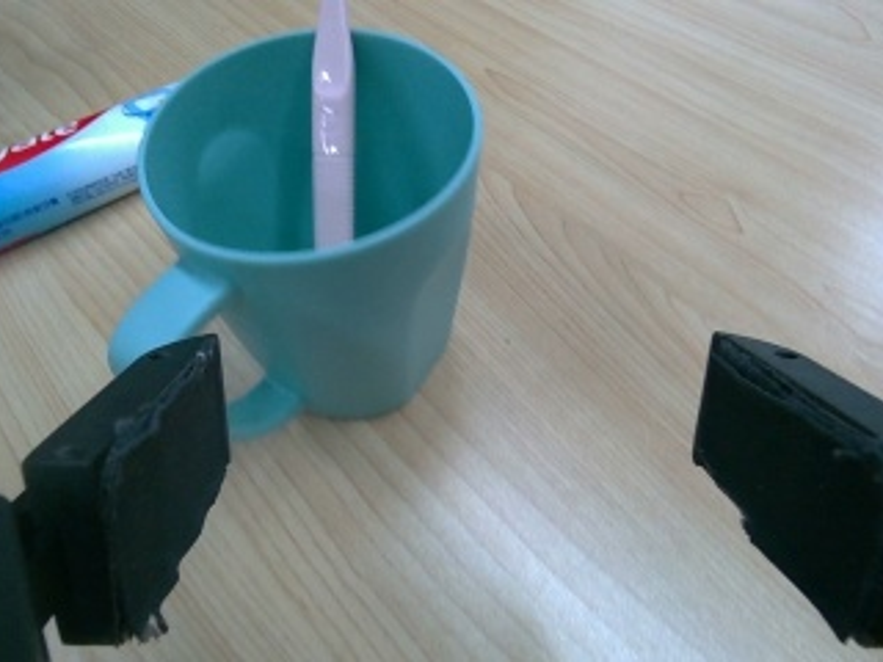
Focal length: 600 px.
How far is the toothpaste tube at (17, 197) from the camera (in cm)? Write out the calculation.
Actual size ~ 3.7 cm
Opposite edges: (0, 151), (32, 237)
Apparent size = sqrt((32 - 0)**2 + (237 - 151)**2) = 92 px
Depth = focal length * actual size / apparent size = 600 * 3.7 / 92 = 24.1 cm
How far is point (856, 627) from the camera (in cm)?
6.7
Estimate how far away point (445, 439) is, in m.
0.211
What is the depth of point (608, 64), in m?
0.320
